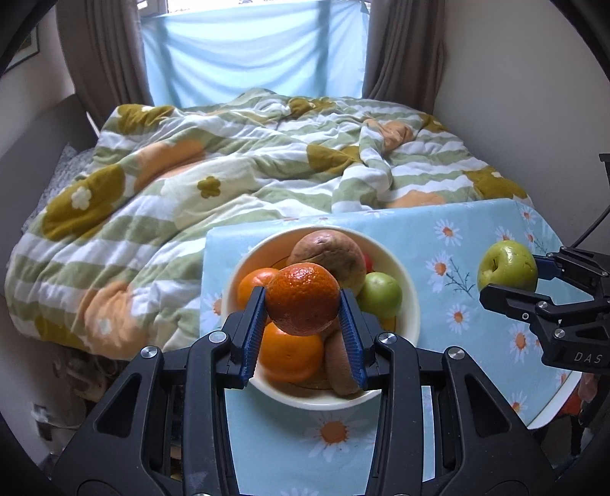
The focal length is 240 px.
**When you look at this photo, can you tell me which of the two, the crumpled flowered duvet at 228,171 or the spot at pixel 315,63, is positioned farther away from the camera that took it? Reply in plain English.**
Measured from the camera, the farther of the crumpled flowered duvet at 228,171 and the spot at pixel 315,63 is the spot at pixel 315,63.

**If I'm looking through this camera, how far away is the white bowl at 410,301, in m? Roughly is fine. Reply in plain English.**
The camera sees the white bowl at 410,301 at a depth of 0.22 metres.

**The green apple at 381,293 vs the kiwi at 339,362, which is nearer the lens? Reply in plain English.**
Depth-wise, of the green apple at 381,293 and the kiwi at 339,362, the nearer is the kiwi.

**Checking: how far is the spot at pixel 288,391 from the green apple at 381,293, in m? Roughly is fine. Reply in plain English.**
A string stretched from the spot at pixel 288,391 to the green apple at 381,293 would measure 0.13 metres.

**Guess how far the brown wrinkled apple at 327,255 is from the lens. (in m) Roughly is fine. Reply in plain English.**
The estimated depth of the brown wrinkled apple at 327,255 from the camera is 0.19 metres.

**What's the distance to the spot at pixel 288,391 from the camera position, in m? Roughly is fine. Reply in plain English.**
In camera coordinates, the spot at pixel 288,391 has a depth of 0.17 metres.

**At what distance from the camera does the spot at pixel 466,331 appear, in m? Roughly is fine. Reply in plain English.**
In this image, the depth of the spot at pixel 466,331 is roughly 0.22 metres.

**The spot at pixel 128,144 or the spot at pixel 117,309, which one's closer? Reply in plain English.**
Between the spot at pixel 117,309 and the spot at pixel 128,144, the one that comes first in depth is the spot at pixel 117,309.

